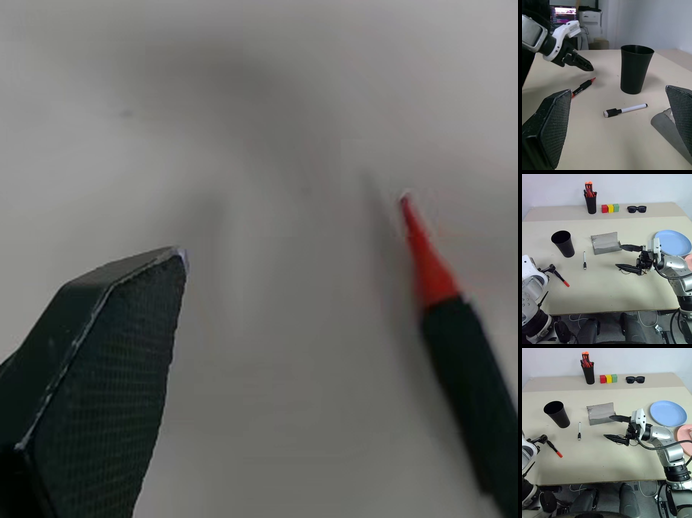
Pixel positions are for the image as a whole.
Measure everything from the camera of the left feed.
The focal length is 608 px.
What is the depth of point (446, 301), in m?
0.14
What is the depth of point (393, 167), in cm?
15.6
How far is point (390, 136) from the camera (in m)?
0.16
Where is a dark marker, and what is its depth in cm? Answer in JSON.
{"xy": [471, 381], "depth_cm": 13.4}
